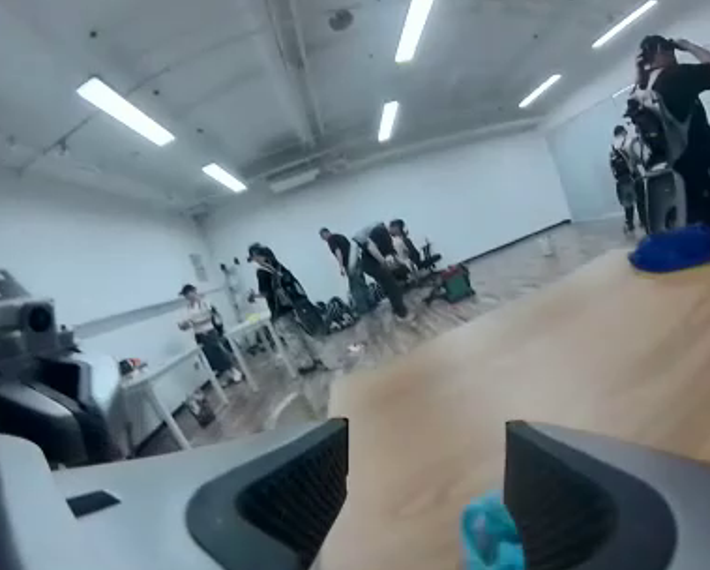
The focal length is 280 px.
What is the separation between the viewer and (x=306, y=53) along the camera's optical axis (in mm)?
2818

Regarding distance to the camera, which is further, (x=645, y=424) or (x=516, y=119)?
(x=516, y=119)

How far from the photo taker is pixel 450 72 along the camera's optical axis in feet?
12.68

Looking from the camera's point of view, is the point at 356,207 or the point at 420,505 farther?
the point at 356,207

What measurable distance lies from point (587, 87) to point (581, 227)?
2.72 metres

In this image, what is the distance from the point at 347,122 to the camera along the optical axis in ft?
15.51

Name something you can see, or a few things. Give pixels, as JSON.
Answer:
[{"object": "trash", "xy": [495, 552]}]

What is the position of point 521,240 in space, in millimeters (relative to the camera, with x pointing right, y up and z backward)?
(3607, 984, -5373)

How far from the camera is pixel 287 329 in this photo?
119.34 inches

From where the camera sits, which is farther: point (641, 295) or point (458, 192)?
point (458, 192)

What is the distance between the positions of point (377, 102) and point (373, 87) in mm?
468

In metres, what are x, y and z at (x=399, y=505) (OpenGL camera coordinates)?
(0.034, -0.212, -0.227)

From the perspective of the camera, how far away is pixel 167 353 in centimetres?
361.1

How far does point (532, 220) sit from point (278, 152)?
541.5 centimetres

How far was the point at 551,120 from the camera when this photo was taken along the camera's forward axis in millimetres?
4527

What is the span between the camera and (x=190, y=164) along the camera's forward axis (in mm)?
3938

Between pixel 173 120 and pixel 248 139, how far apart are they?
1306 mm

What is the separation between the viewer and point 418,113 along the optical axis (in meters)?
4.90
